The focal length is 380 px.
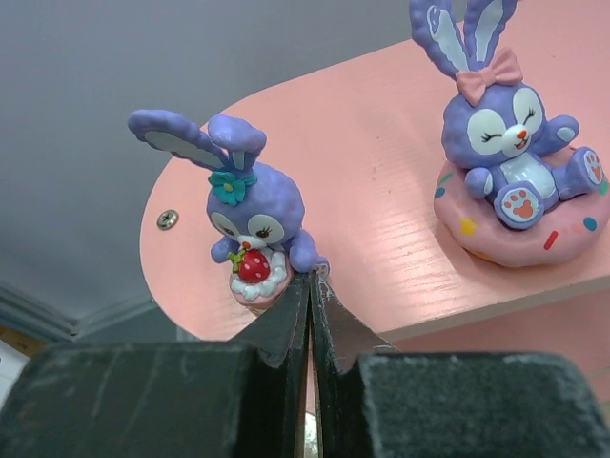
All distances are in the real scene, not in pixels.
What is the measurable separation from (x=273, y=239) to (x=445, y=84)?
140 mm

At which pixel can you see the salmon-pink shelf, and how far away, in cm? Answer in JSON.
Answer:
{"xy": [381, 239], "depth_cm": 16.7}

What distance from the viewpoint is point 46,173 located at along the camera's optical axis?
0.431 m

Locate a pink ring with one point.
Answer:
(498, 240)

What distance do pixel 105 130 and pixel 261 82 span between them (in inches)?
7.15

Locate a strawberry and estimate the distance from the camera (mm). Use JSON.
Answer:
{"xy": [254, 267], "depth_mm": 139}

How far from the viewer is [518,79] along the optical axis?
0.126 metres

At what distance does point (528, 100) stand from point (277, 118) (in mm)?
142

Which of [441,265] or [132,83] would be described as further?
[132,83]

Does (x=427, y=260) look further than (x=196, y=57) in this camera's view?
No

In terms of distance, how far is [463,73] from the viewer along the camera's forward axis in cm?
12.6

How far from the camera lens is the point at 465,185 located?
5.69 inches

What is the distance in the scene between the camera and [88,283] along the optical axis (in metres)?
0.594

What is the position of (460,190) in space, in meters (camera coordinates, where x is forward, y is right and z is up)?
(0.145, 0.057, 0.017)

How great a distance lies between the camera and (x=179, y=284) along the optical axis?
0.185 metres

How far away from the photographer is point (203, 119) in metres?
0.437

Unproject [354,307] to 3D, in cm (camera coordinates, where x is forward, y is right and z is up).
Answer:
(15.4, 1.7, -3.0)

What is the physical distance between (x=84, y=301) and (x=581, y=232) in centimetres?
69.7

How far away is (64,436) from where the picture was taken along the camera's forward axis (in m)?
0.028

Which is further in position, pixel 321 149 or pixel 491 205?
pixel 321 149
